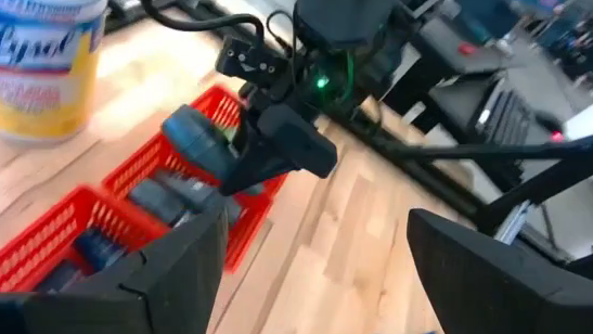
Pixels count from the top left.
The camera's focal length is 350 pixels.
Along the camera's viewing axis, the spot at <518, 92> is 116.5 cm out.
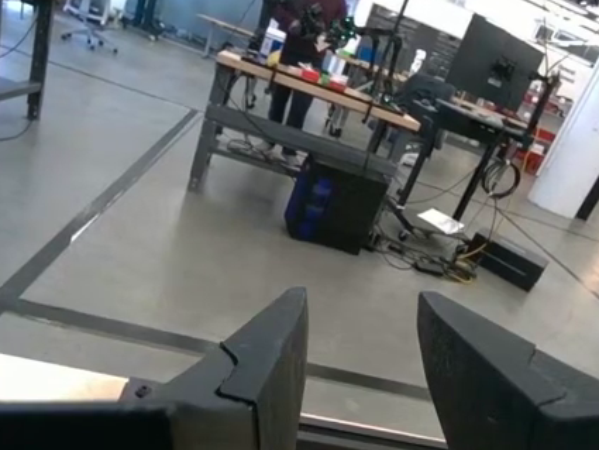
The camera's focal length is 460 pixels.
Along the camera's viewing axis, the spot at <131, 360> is 128.2 cm out.
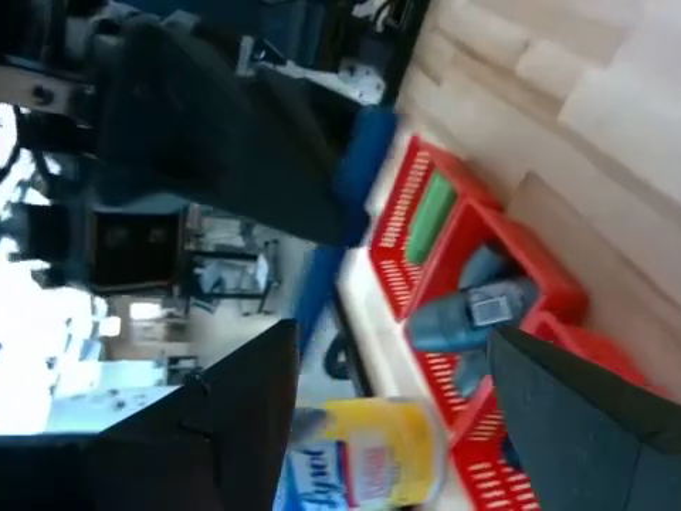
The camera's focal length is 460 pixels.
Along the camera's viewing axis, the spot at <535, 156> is 36.5 cm out.
